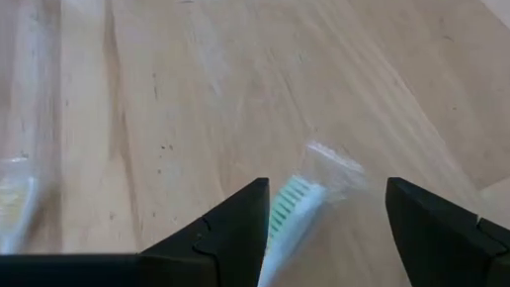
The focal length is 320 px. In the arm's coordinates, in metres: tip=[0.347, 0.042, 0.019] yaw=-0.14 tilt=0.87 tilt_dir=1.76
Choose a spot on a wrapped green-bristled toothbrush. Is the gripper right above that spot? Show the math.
Wrapped green-bristled toothbrush: at (296, 202)
Where the gripper would land: (342, 203)
Offset right in the picture ≈ -0.016 m
Offset up in the picture ≈ -0.001 m
Picture right, in the arm's axes = (cos(yaw), sin(yaw)) = (cos(-0.14), sin(-0.14)) = (0.990, -0.140)
Picture up, in the arm's axes = (-sin(yaw), cos(yaw)) = (0.140, 0.990)
Move = offset right × picture right + offset up × picture up = -0.016 × (0.990, -0.140) + (-0.001) × (0.140, 0.990) = (-0.016, 0.001) m
New position = tip + move = (0.347, 0.042) + (-0.016, 0.001) = (0.331, 0.043) m
Length of the move = √((-0.016)² + 0.001²) = 0.016 m
Lined up (within 0.02 m)? 0.016 < 0.02, so yes
